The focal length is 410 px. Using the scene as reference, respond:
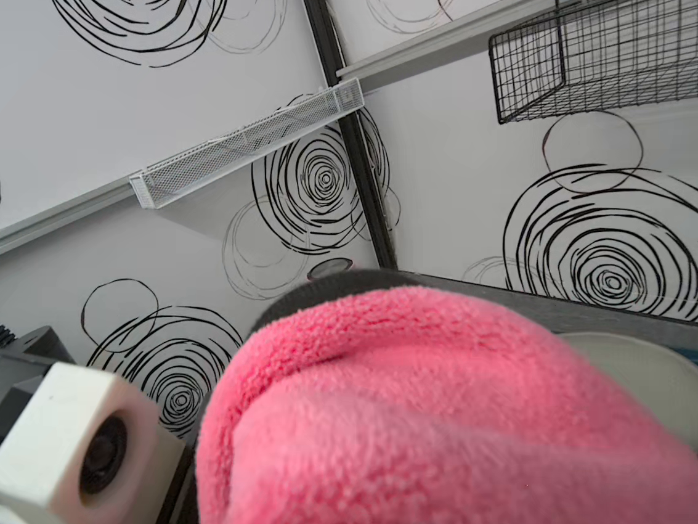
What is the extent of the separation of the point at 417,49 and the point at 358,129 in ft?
0.744

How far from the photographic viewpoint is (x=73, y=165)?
57.0cm

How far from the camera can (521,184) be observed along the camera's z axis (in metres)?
0.734

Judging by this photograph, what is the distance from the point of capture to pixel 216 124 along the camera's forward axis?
0.716 metres

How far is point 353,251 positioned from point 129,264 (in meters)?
0.489

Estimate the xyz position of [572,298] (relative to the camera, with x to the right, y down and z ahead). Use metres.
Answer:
(0.356, 0.056, 0.748)

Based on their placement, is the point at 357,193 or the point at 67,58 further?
the point at 357,193

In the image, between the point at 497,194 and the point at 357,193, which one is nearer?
the point at 497,194

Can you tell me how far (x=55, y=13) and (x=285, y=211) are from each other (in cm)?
48.0

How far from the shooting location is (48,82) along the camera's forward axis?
0.541 m

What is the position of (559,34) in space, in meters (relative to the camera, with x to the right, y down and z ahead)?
(0.252, -0.261, 0.558)

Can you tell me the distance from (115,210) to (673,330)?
800 millimetres

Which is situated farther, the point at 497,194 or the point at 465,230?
the point at 465,230

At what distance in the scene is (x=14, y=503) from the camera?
0.085 m

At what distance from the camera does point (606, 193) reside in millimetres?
655

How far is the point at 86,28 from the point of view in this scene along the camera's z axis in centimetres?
56.8

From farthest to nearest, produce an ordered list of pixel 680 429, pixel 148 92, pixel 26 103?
pixel 148 92
pixel 26 103
pixel 680 429

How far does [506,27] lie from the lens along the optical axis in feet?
2.014

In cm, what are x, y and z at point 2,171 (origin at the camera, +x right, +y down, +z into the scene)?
(-49.1, -12.0, 51.3)

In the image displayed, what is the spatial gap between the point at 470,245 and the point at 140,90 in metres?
0.654

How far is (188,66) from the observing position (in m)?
0.675

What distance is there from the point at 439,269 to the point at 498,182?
0.230m

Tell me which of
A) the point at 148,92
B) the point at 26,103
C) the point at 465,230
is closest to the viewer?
the point at 26,103
